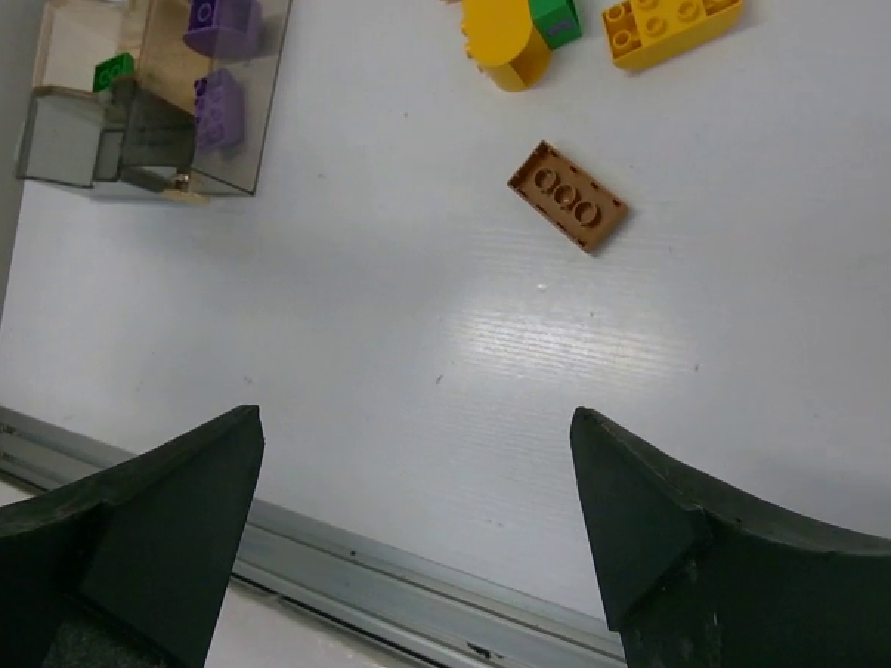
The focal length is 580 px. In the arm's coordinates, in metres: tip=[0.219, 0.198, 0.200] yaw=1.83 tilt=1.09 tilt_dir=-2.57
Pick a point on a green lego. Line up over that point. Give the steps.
Green lego: at (557, 19)
Going straight down, the gripper lands at: (608, 424)
Gap right in the picture ≈ -0.011 m
Gap up in the picture ≈ 0.219 m
Picture right, in the arm's axes = (cos(yaw), sin(yaw)) = (cos(1.83), sin(1.83)) = (-0.256, 0.967)
Picture up, in the arm's axes = (-sin(yaw), cos(yaw)) = (-0.967, -0.256)
Move = gap right × picture right + gap up × picture up = -0.011 × (-0.256, 0.967) + 0.219 × (-0.967, -0.256) = (-0.209, -0.067) m
New position = tip + move = (0.219, 0.198) + (-0.209, -0.067) = (0.010, 0.131) m
Length of the move = √((-0.209)² + (-0.067)²) = 0.219 m
Lined up already (within 0.02 m)? 0.219 ≥ 0.02, so no
